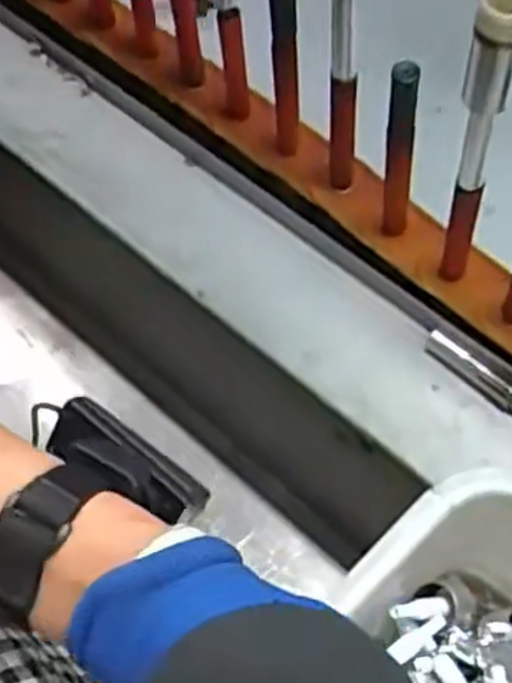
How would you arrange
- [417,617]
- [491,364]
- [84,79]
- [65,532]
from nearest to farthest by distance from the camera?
[65,532]
[417,617]
[491,364]
[84,79]

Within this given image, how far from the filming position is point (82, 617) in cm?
29.1

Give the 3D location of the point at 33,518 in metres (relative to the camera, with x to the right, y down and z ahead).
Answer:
(-0.082, 0.065, 0.306)

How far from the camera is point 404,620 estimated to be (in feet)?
1.50

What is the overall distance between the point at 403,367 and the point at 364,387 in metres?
0.03

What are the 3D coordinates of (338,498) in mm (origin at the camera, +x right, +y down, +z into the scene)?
(73, 139, 747)

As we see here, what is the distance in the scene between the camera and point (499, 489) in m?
0.42

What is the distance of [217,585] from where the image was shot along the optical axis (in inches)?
11.47

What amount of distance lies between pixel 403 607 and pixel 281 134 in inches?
14.35

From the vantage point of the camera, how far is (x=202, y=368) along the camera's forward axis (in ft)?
2.52

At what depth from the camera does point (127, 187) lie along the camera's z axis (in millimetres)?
678

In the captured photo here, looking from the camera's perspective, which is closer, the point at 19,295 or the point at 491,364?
the point at 491,364

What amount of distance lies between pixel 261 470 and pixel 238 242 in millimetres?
221

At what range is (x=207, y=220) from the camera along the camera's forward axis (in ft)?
2.18

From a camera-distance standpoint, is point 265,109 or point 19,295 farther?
point 19,295

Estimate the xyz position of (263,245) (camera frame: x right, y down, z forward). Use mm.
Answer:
(5, -66, 648)

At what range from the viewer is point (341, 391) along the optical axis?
1.947ft

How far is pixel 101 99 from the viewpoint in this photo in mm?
735

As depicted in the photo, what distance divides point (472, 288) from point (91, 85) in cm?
35.6

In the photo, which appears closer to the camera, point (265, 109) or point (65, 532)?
point (65, 532)

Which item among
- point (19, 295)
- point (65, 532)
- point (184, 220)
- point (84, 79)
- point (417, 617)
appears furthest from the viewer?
point (19, 295)

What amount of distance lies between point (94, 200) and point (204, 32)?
20.1 cm

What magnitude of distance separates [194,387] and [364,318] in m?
0.22
